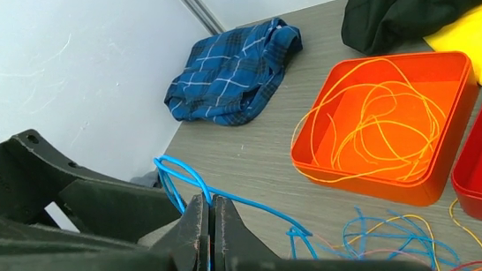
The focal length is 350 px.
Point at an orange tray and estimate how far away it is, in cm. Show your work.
Position in the image: (442, 77)
Endpoints: (358, 192), (408, 54)
Size in the image = √((408 - 358)² + (192 - 54)²) = 147 px
Physical size ≈ 19.5 cm
Distance from the camera = focal length × physical size / size in the image = 350 × 19.5 / 147 = 46.4 cm
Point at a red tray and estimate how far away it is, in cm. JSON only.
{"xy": [478, 170], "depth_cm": 37.3}
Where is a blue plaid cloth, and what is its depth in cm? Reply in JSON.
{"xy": [232, 75], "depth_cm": 73.2}
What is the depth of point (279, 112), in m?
0.639
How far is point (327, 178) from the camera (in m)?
0.452
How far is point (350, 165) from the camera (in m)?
0.480
